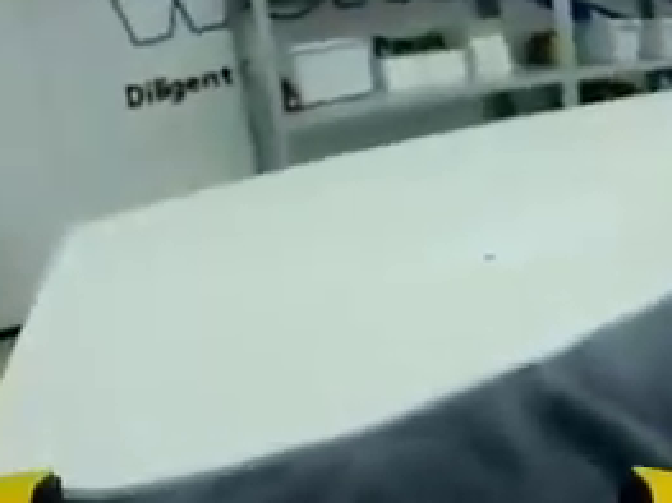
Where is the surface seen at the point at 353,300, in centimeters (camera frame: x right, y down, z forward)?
(1.6, 4.3, 47.8)

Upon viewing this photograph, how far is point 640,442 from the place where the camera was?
24.8cm

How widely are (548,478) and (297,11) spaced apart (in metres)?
2.640

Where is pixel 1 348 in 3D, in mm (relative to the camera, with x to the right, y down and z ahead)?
(-1567, 461, 2187)

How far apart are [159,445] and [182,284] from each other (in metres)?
0.272

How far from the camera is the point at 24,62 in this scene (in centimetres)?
201.0

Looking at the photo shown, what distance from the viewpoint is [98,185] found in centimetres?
238.0

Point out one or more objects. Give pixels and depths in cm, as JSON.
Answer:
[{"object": "white bench", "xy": [348, 266], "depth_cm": 55.1}]

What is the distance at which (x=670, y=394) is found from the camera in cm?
27.0

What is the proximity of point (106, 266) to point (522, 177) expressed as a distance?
587 mm

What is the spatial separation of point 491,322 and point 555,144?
0.623 m

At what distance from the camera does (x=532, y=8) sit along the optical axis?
2.943m

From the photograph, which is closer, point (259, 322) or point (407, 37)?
point (259, 322)

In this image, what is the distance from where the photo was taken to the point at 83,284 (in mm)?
626

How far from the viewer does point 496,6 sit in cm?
285.5

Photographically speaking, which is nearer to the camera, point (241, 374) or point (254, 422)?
point (254, 422)

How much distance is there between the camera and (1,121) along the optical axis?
202.9 cm

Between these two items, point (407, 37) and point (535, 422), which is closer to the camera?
point (535, 422)
